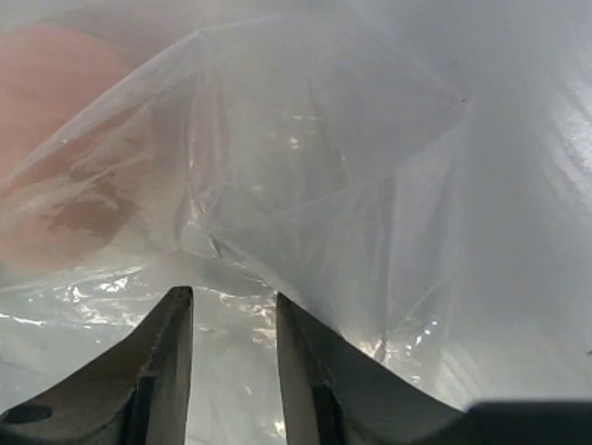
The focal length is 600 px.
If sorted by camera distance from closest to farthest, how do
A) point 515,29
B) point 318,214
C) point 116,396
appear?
point 116,396 → point 515,29 → point 318,214

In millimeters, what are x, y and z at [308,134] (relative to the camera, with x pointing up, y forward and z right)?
(19, 133, 2)

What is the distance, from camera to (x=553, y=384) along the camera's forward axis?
0.14 m

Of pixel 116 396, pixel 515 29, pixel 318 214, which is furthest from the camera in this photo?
pixel 318 214

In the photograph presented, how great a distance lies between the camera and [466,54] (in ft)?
0.39

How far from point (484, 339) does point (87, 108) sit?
105mm

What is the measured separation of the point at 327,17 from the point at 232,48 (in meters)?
0.02

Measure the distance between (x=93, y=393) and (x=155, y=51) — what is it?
83mm

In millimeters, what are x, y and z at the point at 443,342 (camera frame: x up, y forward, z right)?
(-28, 141, 34)

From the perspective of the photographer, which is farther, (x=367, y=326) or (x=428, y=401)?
(x=367, y=326)

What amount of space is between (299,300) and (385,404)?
69mm

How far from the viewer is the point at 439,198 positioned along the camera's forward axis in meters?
0.13

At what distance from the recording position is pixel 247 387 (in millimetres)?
165

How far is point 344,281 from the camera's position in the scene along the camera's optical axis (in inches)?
5.60

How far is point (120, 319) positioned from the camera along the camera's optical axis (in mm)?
166

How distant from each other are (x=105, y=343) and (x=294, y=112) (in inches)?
3.56

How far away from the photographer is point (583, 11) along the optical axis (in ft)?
0.36

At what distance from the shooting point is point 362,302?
0.14 metres

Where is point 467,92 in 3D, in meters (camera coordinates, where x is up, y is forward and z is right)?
(0.026, 0.121, 0.034)

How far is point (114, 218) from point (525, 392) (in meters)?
0.10

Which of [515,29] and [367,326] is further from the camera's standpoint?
[367,326]

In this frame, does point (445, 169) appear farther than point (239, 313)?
No

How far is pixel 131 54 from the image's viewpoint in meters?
0.14
